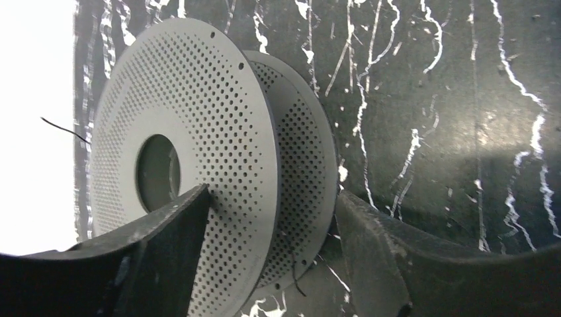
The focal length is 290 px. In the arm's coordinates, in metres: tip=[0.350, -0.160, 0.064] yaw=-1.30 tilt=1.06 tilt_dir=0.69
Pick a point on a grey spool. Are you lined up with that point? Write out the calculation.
Grey spool: at (306, 143)
Where the gripper would land if lowered straight down: (270, 195)
Offset right in the picture ~ -0.004 m
Offset up in the picture ~ 0.031 m
Picture right, in the arm's axes = (cos(yaw), sin(yaw)) = (cos(-1.30), sin(-1.30)) = (0.267, -0.964)
Picture up, in the arm's axes = (-sin(yaw), cos(yaw)) = (0.964, 0.267)
Move = offset right * picture right + offset up * picture up = -0.004 * (0.267, -0.964) + 0.031 * (0.964, 0.267) = (0.029, 0.012) m
Goal = tip + move = (0.350, -0.160) + (0.029, 0.012) = (0.379, -0.148) m
Distance to move = sqrt(0.029**2 + 0.012**2) = 0.031 m
Lined up (within 0.02 m)? 0.031 >= 0.02, so no
